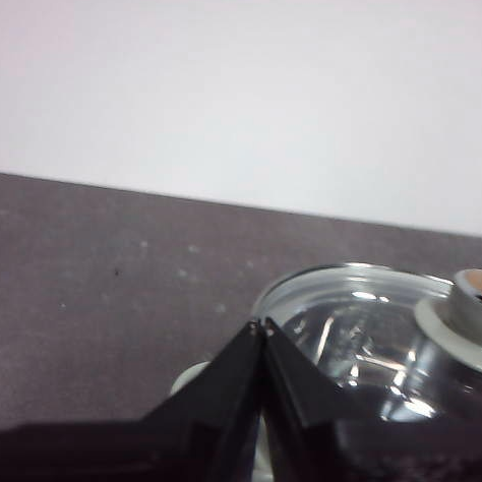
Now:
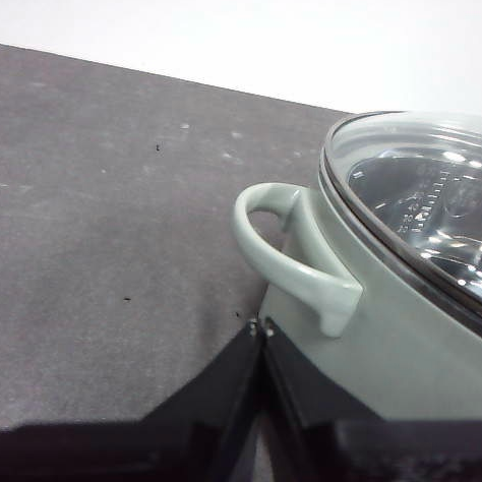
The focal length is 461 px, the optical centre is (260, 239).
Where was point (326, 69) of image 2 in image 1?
[276, 177]
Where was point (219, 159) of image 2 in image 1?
[175, 278]
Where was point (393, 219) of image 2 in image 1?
[323, 359]
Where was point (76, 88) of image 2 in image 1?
[40, 213]
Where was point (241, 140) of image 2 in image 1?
[197, 255]
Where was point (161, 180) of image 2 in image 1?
[119, 309]
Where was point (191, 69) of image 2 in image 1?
[151, 182]
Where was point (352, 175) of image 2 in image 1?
hidden
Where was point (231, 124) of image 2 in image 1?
[188, 237]
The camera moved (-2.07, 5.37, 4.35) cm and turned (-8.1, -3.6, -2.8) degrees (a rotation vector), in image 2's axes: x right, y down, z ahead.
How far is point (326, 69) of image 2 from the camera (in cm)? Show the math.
In image 1: (276, 177)
Lens distortion: small
With the camera's turn undone = (276, 177) rotated by (8.1, 3.6, 2.8) degrees = (311, 110)
Parallax in y = 110 - 69 = 41 px
Pixels from centre = 110 - 239 = -129 px
Depth = (focal length × move down - pixels from centre × move ahead) / parallax = (461 × 5.37 - (-129) × 4.35) / 41 = (2475.57 - (-561.15)) / 41 = 3036.72 / 41 = 74.1 cm
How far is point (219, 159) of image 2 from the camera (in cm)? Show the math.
In image 1: (175, 278)
Lens distortion: small
With the camera's turn undone = (175, 278) rotated by (8.1, 3.6, 2.8) degrees = (205, 209)
Parallax in y = 209 - 159 = 50 px
Pixels from centre = 209 - 239 = -30 px
Depth = (focal length × move down - pixels from centre × move ahead) / parallax = (461 × 5.37 - (-30) × 4.35) / 50 = (2475.57 - (-130.5)) / 50 = 2606.07 / 50 = 52.1 cm
